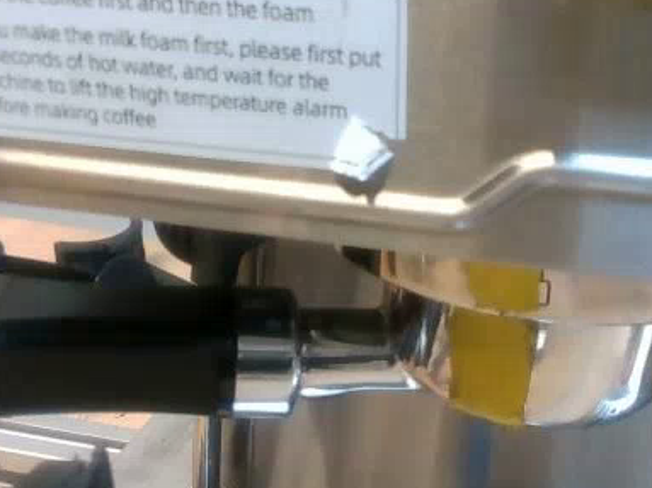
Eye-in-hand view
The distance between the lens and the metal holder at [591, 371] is 0.183 m.
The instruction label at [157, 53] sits 0.148 m from the camera.
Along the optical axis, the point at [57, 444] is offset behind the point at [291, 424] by 0.144 m.
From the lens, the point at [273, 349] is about 0.207 m away.
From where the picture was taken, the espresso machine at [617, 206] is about 0.137 m away.
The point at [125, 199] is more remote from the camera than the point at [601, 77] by 0.027 m.
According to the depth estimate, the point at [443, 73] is 0.138 m from the camera.
